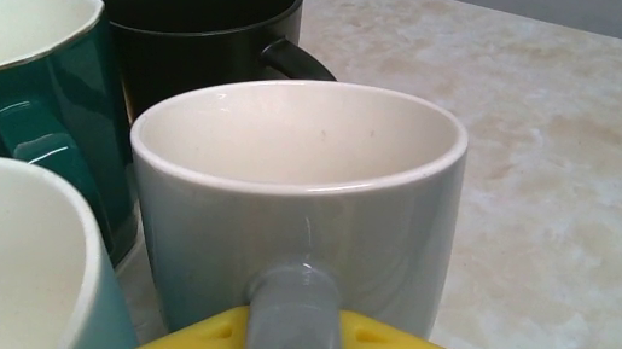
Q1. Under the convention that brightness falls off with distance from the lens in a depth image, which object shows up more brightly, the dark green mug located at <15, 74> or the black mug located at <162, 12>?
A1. the dark green mug

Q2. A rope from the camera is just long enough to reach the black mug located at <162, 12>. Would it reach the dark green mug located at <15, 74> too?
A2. yes

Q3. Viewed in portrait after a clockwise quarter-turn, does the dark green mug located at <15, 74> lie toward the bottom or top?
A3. top

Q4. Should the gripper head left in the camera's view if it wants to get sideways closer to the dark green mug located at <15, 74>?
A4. yes

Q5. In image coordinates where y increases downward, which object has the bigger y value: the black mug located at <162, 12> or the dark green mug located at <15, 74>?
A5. the dark green mug

